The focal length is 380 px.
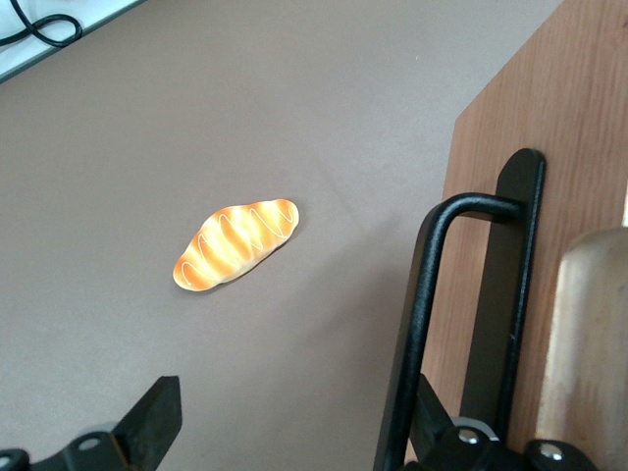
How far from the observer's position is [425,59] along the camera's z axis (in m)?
0.41

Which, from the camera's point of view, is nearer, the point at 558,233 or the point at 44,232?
the point at 558,233

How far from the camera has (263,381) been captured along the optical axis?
37.0 cm

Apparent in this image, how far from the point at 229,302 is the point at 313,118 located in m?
0.21

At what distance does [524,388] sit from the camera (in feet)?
0.40

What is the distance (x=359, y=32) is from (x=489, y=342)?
1.237 feet

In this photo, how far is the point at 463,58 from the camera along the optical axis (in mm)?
411

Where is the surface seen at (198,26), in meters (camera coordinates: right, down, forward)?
(-0.127, -0.231, 0.405)

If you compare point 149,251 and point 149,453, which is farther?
point 149,251

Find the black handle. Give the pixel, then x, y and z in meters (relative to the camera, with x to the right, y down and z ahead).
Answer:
(416,303), at (0.034, 0.021, 0.128)

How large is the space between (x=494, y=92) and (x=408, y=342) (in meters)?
0.14

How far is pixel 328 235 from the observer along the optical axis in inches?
15.23

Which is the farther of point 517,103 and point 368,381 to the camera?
point 368,381

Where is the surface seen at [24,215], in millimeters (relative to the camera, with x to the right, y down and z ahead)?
(-295, -26, 380)

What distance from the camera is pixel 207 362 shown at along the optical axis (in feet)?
1.22

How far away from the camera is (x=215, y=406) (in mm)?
366

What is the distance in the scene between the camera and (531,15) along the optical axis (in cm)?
41.8

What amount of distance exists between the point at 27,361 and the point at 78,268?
0.10 meters
